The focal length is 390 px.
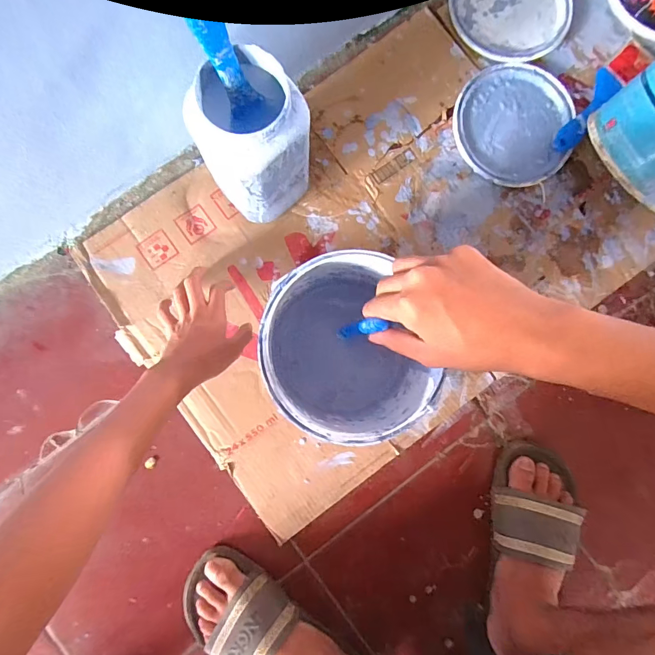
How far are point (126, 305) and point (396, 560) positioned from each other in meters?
0.513

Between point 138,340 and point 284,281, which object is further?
point 138,340

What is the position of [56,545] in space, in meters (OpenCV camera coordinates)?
(-0.180, 0.144, 0.261)

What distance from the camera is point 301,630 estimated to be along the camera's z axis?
47.1 cm

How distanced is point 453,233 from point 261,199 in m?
0.282

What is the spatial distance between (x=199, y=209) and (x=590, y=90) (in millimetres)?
604

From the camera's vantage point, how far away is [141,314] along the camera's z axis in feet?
1.738

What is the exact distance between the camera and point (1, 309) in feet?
1.736

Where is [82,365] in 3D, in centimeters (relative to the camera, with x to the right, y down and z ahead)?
(-33.4, 5.1, 53.6)

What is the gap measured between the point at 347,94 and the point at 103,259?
0.417 metres

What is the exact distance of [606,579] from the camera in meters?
0.581

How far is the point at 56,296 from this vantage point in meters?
0.536

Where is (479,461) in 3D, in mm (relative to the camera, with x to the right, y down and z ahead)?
(218, 192, 564)

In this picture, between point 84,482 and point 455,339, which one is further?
point 84,482

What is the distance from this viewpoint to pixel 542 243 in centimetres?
58.2

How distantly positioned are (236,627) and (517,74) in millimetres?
840

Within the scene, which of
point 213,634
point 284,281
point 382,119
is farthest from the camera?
point 382,119

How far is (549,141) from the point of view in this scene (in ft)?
1.898

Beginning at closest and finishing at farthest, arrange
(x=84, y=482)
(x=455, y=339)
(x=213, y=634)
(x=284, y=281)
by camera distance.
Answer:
(x=455, y=339), (x=84, y=482), (x=284, y=281), (x=213, y=634)

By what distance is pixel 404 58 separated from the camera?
585 mm

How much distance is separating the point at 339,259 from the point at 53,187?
34.4 centimetres

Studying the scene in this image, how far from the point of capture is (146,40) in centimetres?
36.2
